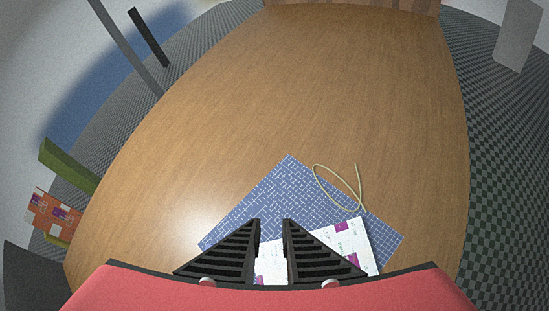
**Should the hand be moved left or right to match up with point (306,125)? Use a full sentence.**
The lateral correction needed for point (306,125) is to the right.

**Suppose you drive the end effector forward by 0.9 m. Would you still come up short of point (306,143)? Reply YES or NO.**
NO

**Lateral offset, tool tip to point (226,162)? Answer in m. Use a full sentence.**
The left-right offset of point (226,162) with respect to the end effector is 0.120 m left.

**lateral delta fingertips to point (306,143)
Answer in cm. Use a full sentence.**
The lateral offset of point (306,143) from the gripper fingertips is 7.8 cm right.

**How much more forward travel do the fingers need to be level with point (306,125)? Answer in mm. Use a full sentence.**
Only counting the approach direction, point (306,125) is forward of the fingertip plane by 417 mm.

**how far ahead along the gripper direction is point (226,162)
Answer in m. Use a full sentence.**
To be level with point (226,162), the gripper must still advance 0.400 m.

